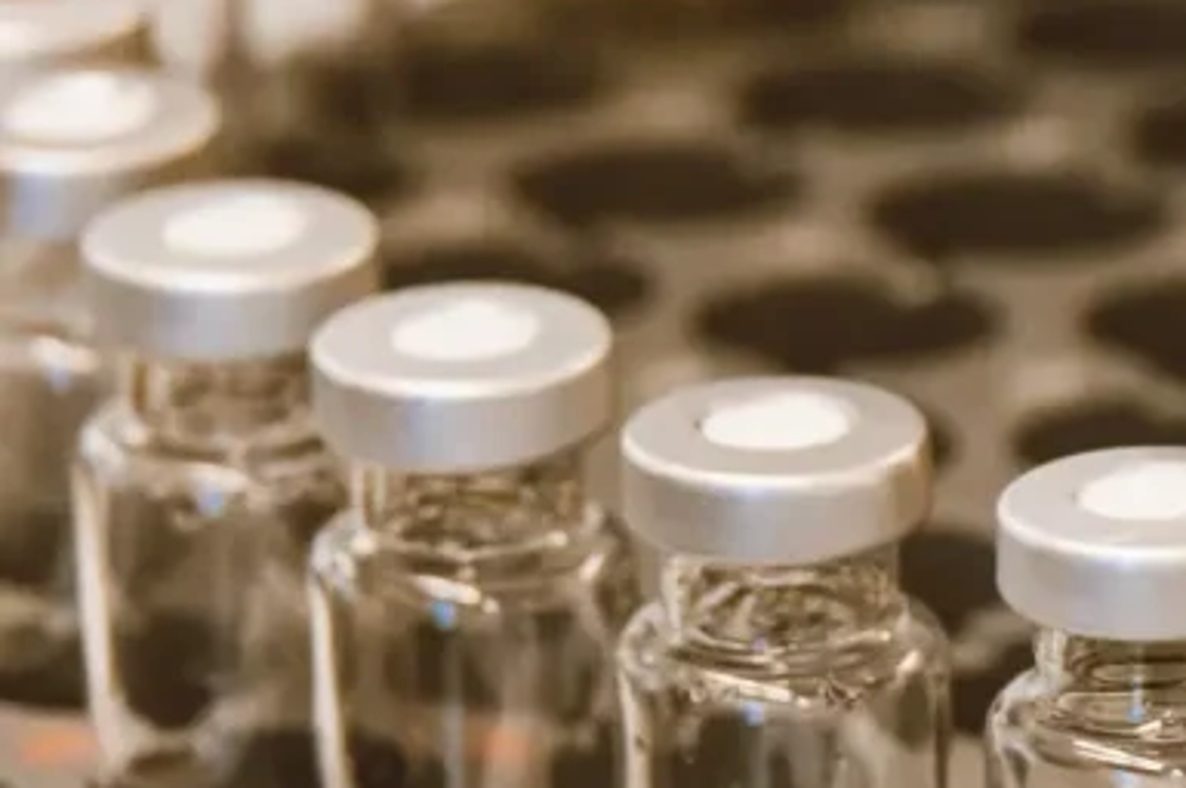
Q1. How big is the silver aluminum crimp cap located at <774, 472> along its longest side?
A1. 21 mm end to end.

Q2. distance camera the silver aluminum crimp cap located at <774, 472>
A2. It's about 443 mm away.

